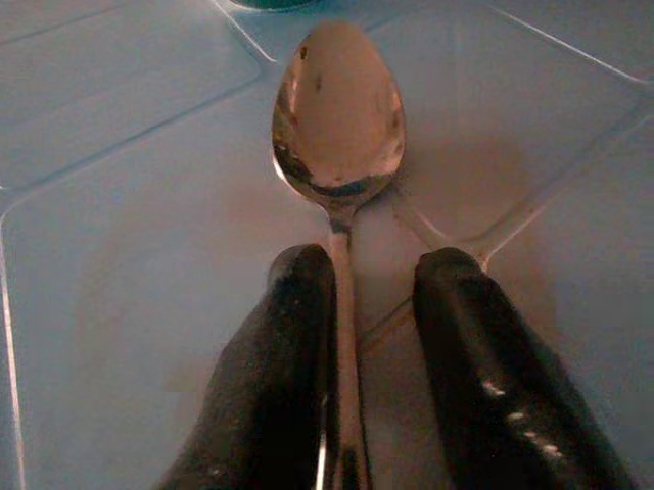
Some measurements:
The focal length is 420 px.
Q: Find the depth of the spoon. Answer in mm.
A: 121
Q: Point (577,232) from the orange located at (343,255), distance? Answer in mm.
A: not in view
